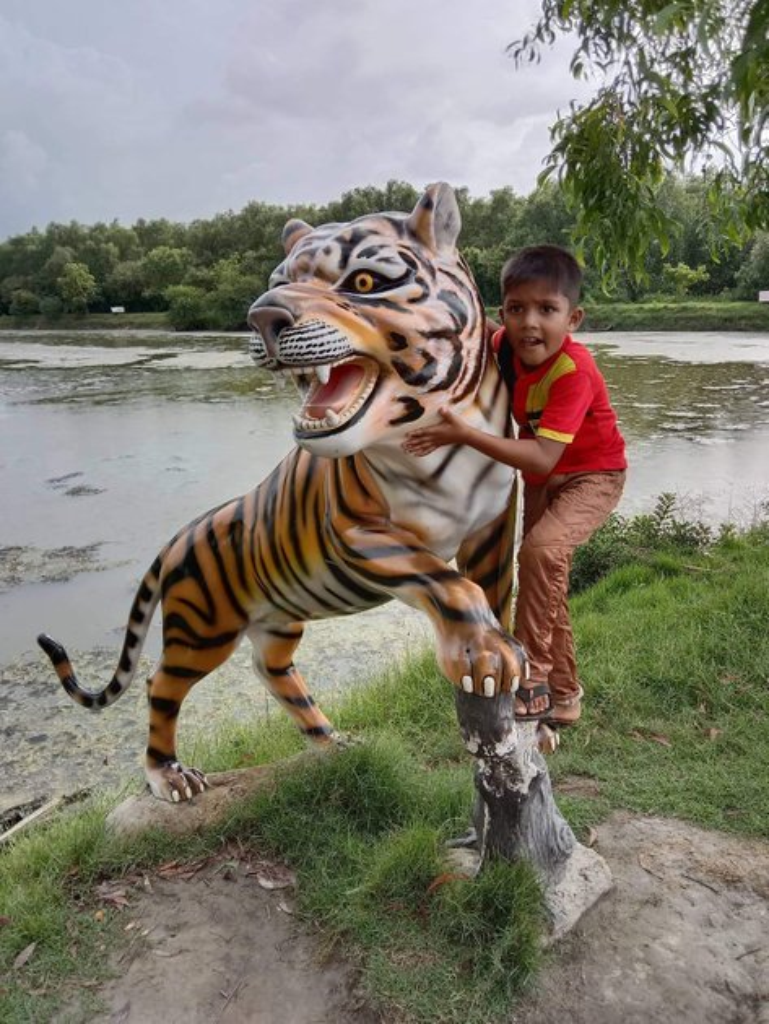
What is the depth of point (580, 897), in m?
2.426
